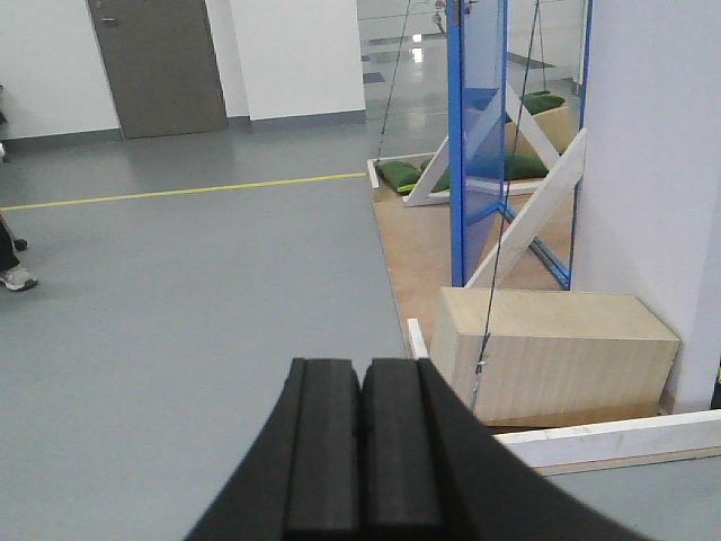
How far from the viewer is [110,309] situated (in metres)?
2.15

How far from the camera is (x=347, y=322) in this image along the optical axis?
190.3 cm

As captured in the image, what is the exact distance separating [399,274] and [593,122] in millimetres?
900

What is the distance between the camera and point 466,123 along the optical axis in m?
1.80

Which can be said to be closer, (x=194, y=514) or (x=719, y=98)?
(x=719, y=98)

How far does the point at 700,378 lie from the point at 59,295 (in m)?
2.25

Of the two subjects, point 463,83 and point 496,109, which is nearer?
point 463,83

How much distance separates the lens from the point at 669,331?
1.25 metres

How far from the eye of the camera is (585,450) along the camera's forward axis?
4.049 feet

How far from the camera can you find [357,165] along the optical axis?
3.63 metres

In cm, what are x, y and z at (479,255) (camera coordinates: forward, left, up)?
(223.9, -48.0, -0.6)

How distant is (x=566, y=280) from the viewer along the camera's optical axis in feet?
6.36

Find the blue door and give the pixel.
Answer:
[479,124]

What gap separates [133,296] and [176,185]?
1.53 m

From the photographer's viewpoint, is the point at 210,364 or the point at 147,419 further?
the point at 210,364

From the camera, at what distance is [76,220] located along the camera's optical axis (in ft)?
10.40

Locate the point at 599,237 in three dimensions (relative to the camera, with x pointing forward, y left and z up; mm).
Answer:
(1586, -679, 47)

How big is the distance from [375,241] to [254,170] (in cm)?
153.7
